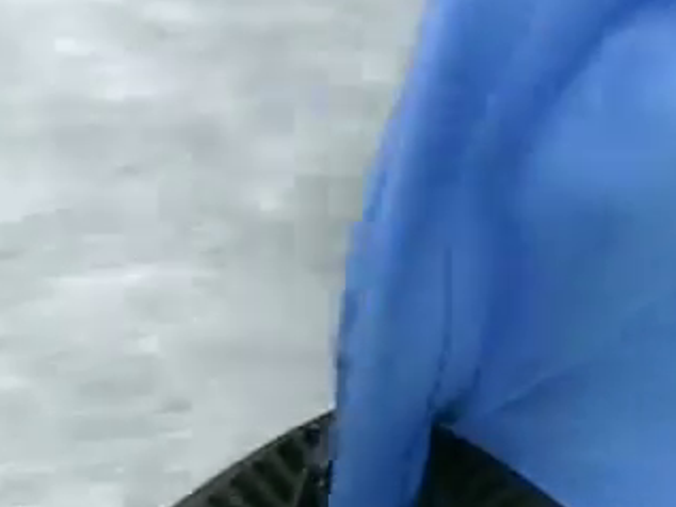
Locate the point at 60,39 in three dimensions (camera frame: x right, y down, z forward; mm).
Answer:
(-31, -24, 113)

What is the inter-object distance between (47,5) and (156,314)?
0.136 ft

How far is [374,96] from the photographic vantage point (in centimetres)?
11.4

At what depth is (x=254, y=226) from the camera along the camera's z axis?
0.406 ft

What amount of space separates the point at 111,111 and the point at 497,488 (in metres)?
0.063

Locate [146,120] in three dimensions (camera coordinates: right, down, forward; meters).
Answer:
(-0.023, -0.016, 0.117)

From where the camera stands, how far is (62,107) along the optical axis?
0.117m

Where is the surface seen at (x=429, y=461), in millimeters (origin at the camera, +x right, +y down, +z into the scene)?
(11, 26, 121)

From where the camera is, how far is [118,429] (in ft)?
0.457

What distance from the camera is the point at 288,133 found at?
0.384 feet

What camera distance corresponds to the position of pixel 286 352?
0.433ft

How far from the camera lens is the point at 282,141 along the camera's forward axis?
0.118 metres

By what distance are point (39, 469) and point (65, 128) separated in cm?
5.2

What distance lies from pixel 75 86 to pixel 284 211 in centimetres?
2.8

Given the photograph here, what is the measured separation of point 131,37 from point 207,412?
0.175 feet

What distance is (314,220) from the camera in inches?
4.79

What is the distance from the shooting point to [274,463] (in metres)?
0.115

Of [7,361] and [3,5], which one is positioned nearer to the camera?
[3,5]
